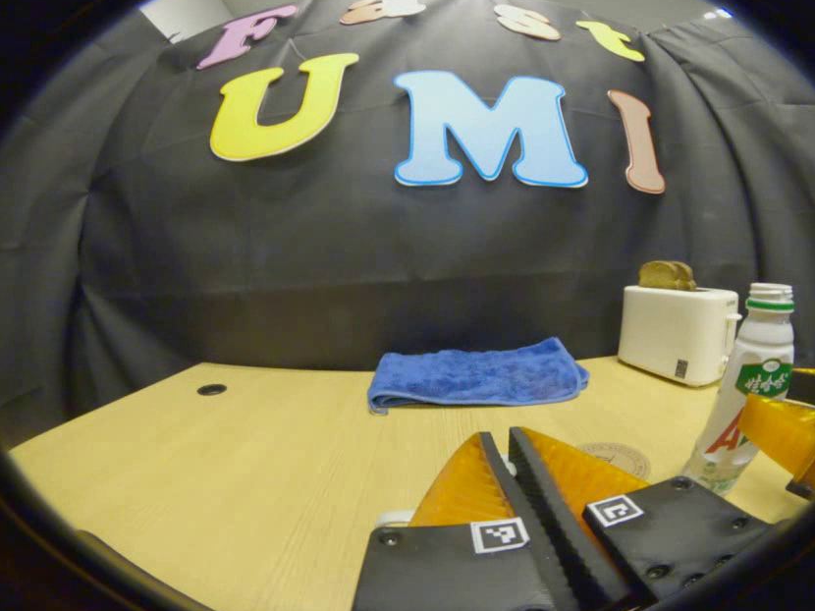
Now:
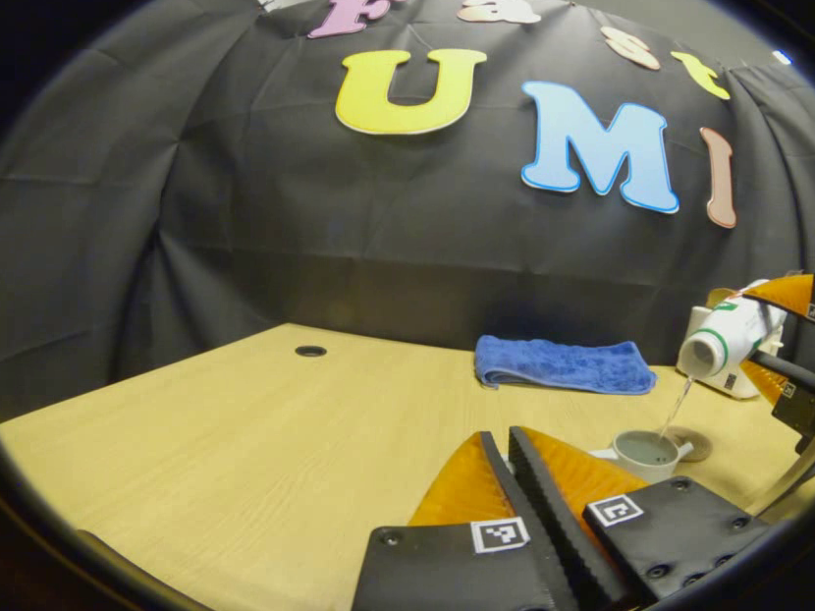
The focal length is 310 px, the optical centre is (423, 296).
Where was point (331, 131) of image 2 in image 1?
[209, 163]
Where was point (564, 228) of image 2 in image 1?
[452, 224]
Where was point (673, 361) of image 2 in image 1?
[614, 351]
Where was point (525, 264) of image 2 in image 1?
[413, 271]
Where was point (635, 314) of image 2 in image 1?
[557, 305]
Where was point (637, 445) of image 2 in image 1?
hidden
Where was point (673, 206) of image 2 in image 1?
[580, 179]
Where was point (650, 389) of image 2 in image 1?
[578, 392]
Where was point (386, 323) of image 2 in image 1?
[286, 352]
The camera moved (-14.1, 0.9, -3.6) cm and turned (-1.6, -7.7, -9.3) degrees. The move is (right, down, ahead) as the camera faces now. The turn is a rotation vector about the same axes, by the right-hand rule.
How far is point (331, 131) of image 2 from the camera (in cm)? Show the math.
Same point in image 1: (209, 163)
Lens distortion: too large to triangulate
Estimated depth ~ 60.4 cm
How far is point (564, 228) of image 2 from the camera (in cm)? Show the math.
Same point in image 1: (452, 224)
Lens distortion: too large to triangulate
Estimated depth ~ 59.0 cm
